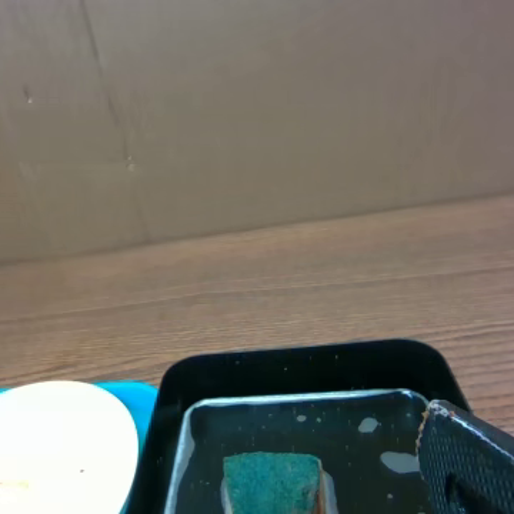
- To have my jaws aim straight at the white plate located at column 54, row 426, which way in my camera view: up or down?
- Down.
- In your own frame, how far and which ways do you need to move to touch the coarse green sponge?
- Right 4.1 centimetres, down 14.3 centimetres, forward 10.5 centimetres.
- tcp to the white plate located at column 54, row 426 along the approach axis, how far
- 19.4 centimetres.
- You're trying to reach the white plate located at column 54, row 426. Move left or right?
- Left.
